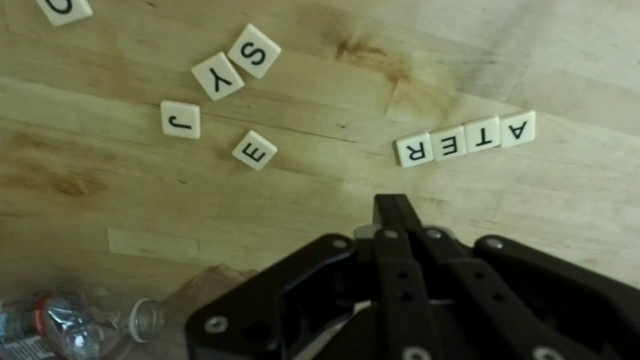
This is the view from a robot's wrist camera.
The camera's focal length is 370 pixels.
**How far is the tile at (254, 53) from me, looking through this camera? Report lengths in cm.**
In camera coordinates, the tile at (254, 53) has a depth of 17 centimetres.

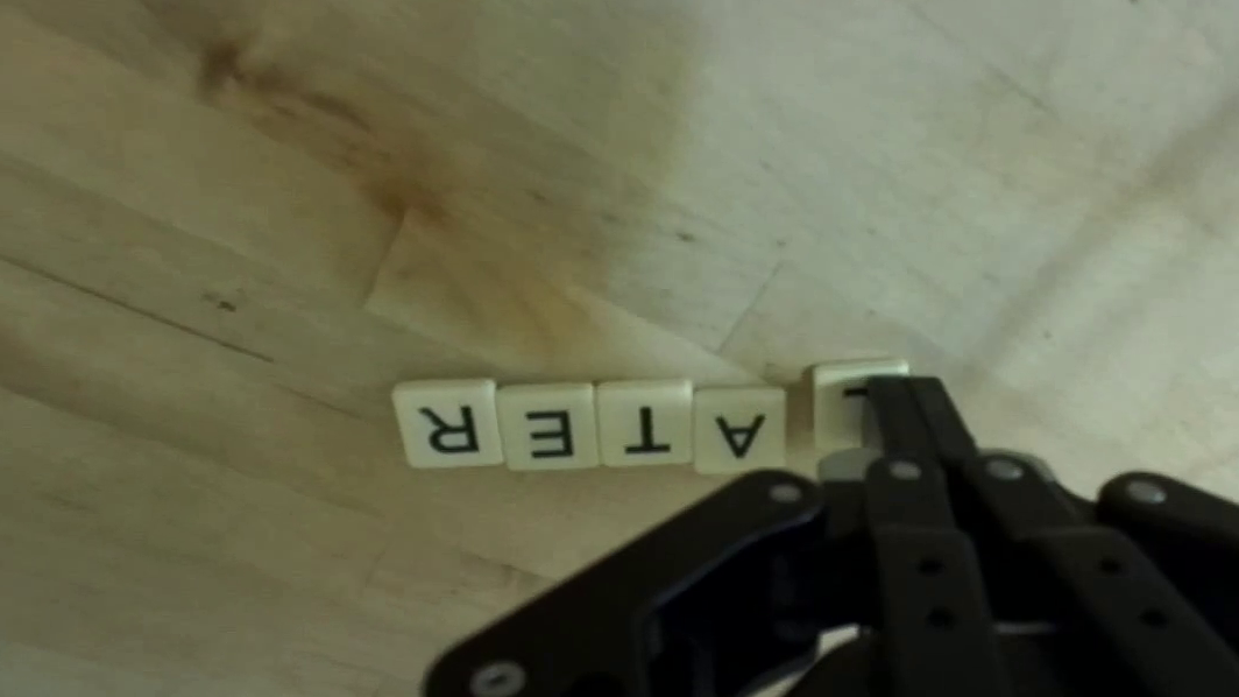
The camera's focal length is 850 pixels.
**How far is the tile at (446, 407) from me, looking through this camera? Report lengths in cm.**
In camera coordinates, the tile at (446, 407) has a depth of 16 centimetres.

